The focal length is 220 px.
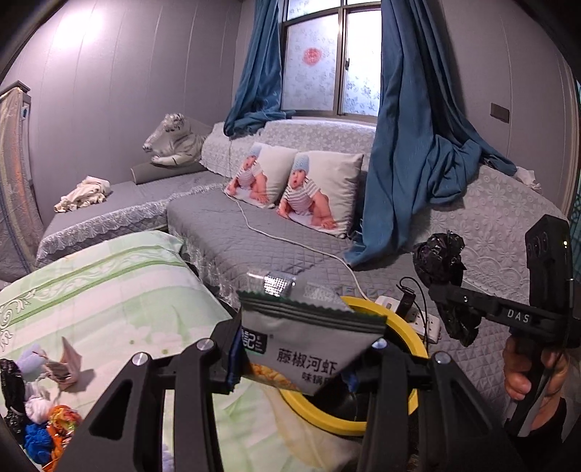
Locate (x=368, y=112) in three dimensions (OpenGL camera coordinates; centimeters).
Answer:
(56.9, 98.7, -135.2)

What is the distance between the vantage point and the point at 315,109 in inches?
63.42

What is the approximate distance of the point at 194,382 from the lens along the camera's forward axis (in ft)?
0.18

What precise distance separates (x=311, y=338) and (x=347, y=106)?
1811 millimetres

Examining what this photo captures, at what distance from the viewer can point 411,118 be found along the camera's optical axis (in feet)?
2.58

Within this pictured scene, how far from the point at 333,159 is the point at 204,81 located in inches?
76.15

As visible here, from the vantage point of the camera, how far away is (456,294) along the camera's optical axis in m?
0.15

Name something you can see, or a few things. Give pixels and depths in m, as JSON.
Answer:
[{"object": "yellow-rimmed bin", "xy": [399, 327], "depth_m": 0.377}, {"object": "grey quilted sofa", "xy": [254, 225], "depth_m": 0.951}, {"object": "toy tiger", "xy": [174, 142], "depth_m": 1.704}, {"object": "green bedspread", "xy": [109, 291], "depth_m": 0.338}, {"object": "grey snack packet", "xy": [305, 345], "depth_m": 0.076}]

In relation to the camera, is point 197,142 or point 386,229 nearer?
point 386,229

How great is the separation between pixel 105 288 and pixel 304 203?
2.791 ft

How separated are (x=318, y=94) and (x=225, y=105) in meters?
1.15

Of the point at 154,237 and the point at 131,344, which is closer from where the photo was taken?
the point at 131,344

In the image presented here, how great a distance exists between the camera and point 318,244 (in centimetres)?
86.0

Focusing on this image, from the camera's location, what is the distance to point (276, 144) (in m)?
1.35

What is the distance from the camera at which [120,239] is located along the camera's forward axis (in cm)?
50.3

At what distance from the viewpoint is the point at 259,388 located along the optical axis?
0.807 feet

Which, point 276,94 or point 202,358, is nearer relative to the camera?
point 202,358

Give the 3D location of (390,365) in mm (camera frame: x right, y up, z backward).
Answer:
(35, -42, -65)
